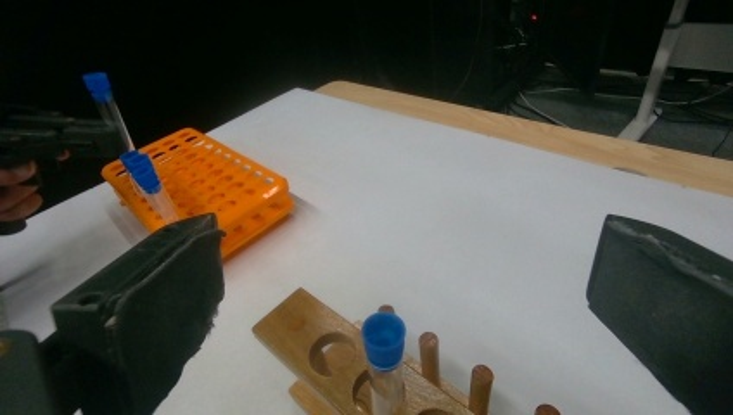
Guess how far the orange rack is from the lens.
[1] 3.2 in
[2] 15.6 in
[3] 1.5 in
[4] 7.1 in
[2]
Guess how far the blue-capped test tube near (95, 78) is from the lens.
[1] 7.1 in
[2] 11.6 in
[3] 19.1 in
[2]
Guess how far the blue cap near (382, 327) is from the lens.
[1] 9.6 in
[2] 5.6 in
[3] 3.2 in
[2]
